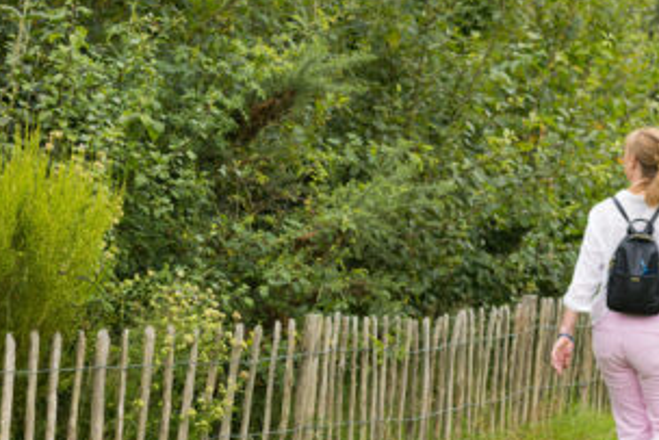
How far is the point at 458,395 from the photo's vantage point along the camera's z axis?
18300 millimetres

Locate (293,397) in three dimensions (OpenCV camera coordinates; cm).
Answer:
(-19, 97, 1574)

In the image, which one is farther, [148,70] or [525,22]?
[525,22]

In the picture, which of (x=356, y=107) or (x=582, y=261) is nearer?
(x=582, y=261)

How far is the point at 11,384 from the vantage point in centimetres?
1268

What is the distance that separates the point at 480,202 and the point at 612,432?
2499 mm

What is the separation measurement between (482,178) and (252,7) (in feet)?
6.23

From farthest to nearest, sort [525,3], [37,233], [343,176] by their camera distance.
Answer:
[525,3] → [343,176] → [37,233]

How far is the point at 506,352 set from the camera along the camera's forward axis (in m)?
19.4

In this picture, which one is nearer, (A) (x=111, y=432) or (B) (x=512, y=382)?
(A) (x=111, y=432)

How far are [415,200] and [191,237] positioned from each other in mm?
1941

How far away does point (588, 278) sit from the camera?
1501 cm

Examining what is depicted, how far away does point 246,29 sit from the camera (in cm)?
1920

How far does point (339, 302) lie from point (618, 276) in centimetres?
298

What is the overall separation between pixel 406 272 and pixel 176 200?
2.55 metres

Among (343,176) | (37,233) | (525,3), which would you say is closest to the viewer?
(37,233)

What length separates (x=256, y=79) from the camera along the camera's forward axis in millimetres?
17484

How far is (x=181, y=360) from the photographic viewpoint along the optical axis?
47.8ft

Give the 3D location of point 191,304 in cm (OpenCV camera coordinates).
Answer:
(-73, 45, 1524)

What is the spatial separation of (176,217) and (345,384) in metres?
1.40

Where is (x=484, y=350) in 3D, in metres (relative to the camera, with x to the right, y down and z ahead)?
(1.00, 0.84, 18.71)

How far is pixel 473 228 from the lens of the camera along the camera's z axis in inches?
782

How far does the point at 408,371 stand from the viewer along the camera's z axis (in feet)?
56.9
